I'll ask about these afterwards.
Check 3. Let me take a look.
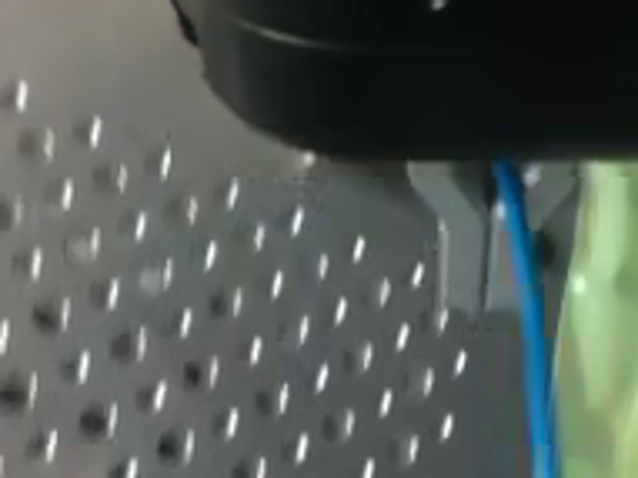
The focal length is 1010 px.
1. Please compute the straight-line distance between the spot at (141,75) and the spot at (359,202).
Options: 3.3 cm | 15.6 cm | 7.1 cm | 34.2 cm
7.1 cm
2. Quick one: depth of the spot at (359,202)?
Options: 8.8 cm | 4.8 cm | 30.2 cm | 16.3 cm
30.2 cm
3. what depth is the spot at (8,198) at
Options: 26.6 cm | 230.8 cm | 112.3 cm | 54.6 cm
26.6 cm
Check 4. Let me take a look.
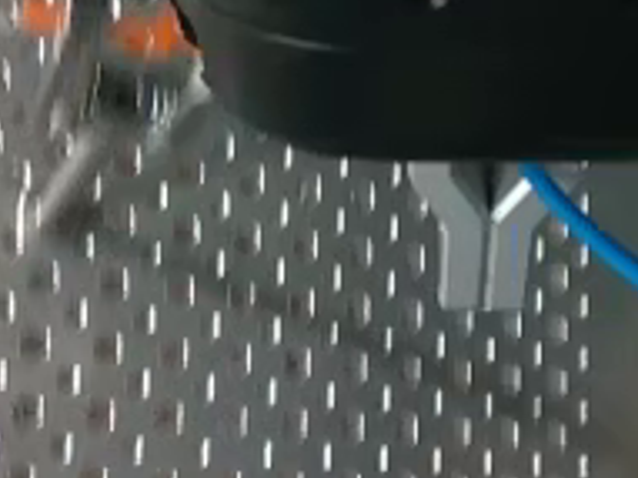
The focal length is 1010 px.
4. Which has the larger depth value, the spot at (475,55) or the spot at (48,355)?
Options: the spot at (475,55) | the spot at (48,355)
the spot at (48,355)
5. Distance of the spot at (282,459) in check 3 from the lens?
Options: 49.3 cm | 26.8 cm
26.8 cm
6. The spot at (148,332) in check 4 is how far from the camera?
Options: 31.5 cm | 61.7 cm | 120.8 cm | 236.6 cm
31.5 cm
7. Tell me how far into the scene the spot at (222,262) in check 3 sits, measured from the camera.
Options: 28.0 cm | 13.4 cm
28.0 cm
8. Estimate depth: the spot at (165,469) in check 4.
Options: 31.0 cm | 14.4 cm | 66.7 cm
31.0 cm
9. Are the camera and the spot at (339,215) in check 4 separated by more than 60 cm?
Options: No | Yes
No
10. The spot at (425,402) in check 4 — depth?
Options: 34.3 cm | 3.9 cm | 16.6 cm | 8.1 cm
34.3 cm
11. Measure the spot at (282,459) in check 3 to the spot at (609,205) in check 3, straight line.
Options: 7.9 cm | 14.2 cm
14.2 cm
